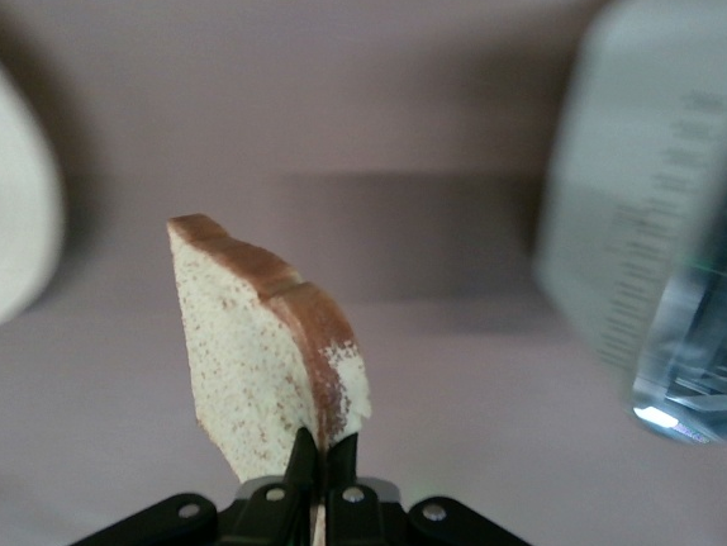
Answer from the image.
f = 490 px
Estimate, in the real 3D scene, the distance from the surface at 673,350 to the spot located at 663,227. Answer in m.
0.069 m
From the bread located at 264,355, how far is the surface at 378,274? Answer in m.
0.285 m
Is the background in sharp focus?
No, it's blurry
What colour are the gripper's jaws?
Black
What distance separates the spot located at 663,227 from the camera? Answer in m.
0.255 m
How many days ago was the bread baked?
Can't tell from the photo
